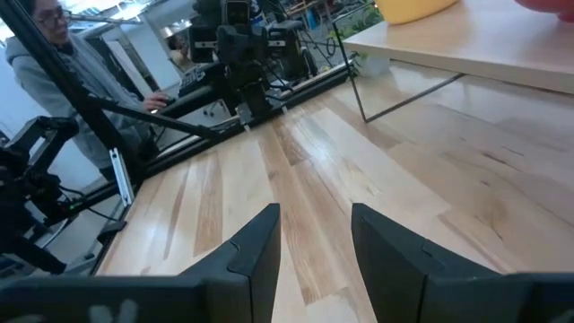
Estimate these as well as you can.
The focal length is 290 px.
closest to lens, point [25, 205] or point [513, 72] ... Point [513, 72]
larger camera distance point [300, 161] or point [498, 222] ... Point [300, 161]
distant one of point [182, 130], point [406, 117] ... Point [182, 130]
range to point [272, 47] ... 56.6 cm
3D dist point [25, 205] to point [300, 161] ... 75.0 cm
d(point [406, 117], point [498, 222]) ... 25.4 cm
